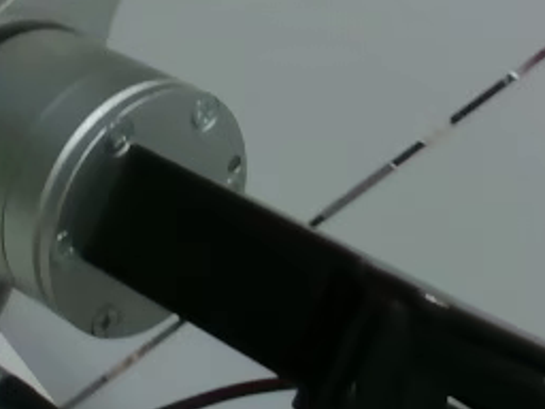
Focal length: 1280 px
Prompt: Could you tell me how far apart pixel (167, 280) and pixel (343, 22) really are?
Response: 36.5 cm.

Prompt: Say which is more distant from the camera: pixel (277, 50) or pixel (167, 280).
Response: Pixel (277, 50).

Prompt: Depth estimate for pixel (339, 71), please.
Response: 66.9 cm.

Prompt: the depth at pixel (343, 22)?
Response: 66.5 cm.

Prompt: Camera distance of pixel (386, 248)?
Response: 67.8 cm.

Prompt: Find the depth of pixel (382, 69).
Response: 66.5 cm.

